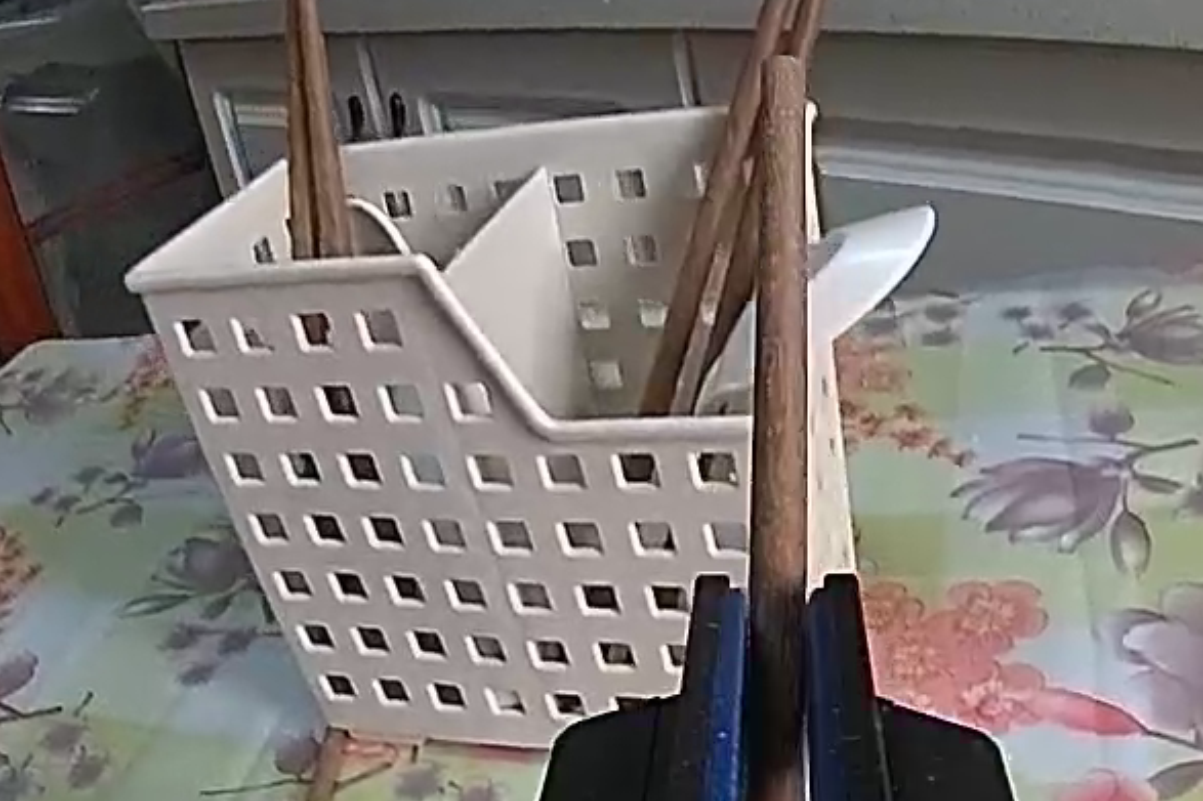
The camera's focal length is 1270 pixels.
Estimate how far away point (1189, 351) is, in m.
0.465
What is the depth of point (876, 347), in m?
0.503
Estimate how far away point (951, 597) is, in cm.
35.8
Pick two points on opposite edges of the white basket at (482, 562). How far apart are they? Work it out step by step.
Physical size ≈ 16.1 cm
Edges: (418, 138), (485, 741)
Apparent size = sqrt((485 - 418)^2 + (741 - 138)^2) = 607 px
